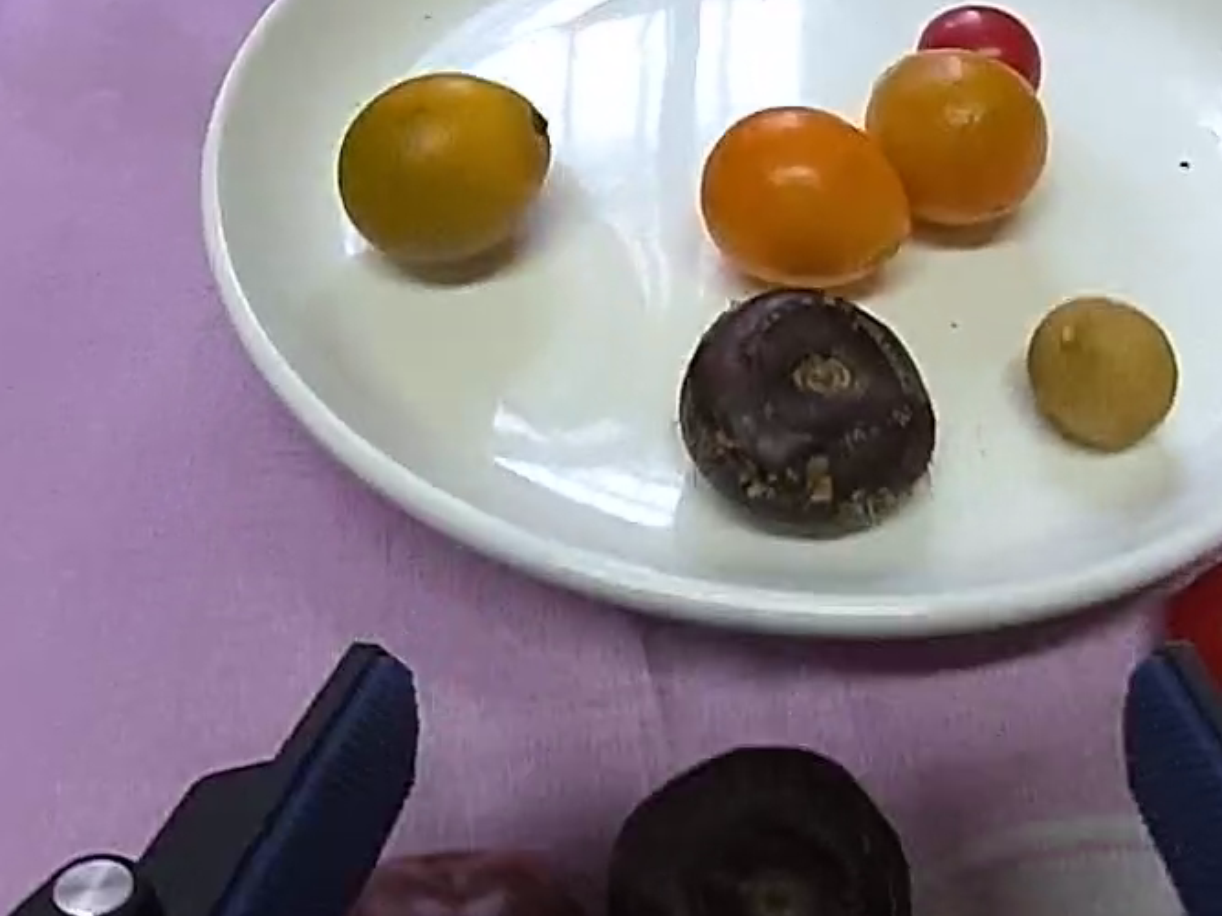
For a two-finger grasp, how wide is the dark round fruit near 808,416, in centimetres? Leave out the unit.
4.3
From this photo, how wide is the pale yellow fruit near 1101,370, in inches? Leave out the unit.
1.1
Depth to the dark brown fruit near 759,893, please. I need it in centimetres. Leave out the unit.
14.1
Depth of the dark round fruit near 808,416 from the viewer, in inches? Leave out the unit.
7.0
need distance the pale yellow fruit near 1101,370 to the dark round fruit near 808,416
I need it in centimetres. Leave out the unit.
5.4
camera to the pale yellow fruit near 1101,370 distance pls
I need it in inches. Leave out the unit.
7.5
